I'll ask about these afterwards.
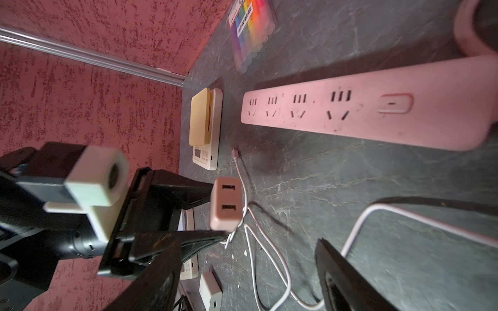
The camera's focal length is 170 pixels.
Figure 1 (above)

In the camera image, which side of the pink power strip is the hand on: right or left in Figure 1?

left

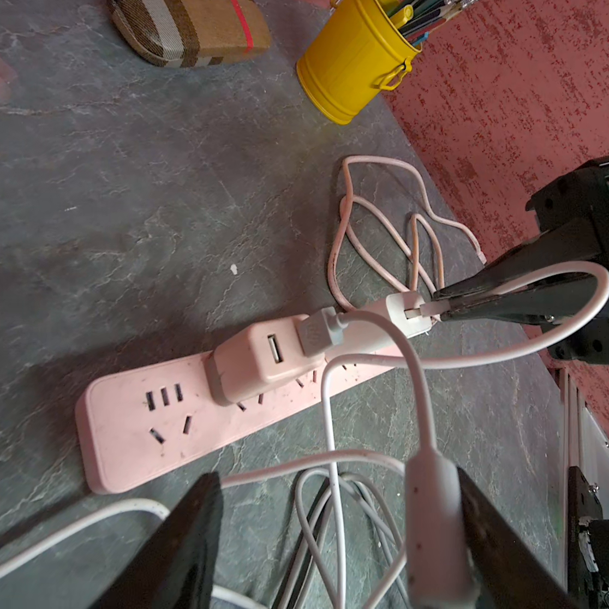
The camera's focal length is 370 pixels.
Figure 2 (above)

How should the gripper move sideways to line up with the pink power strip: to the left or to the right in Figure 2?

left

